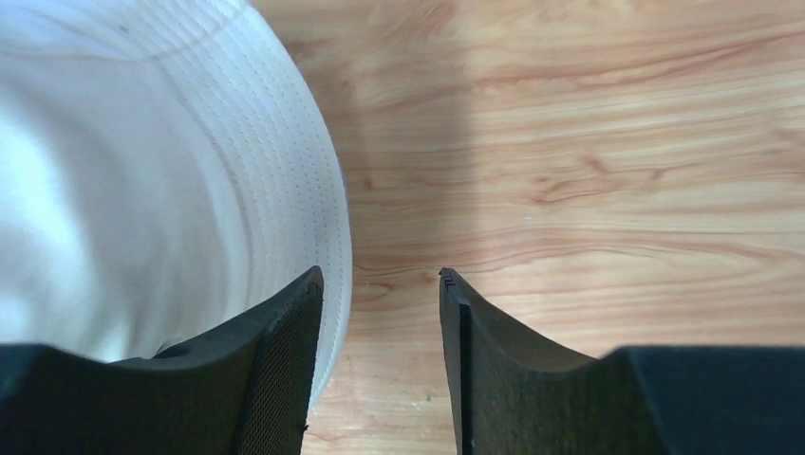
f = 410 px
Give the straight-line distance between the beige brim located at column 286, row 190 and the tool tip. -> It measures 61mm.
